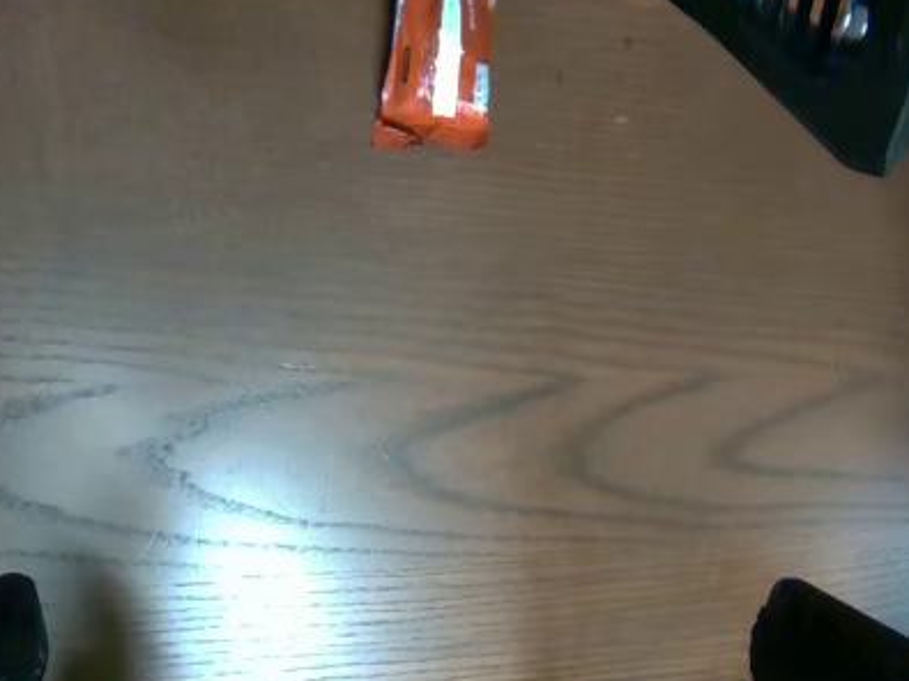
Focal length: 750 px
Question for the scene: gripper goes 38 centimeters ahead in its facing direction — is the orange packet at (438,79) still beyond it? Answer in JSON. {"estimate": false}
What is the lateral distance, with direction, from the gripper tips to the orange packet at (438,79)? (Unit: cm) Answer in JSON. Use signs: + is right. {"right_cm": 1.8}
